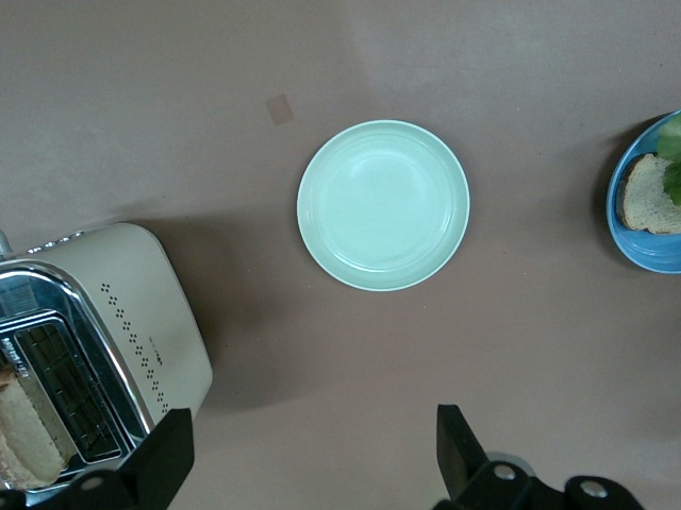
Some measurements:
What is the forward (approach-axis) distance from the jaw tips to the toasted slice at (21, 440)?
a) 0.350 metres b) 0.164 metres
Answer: b) 0.164 metres
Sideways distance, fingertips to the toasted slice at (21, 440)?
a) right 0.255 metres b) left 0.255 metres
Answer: b) left 0.255 metres
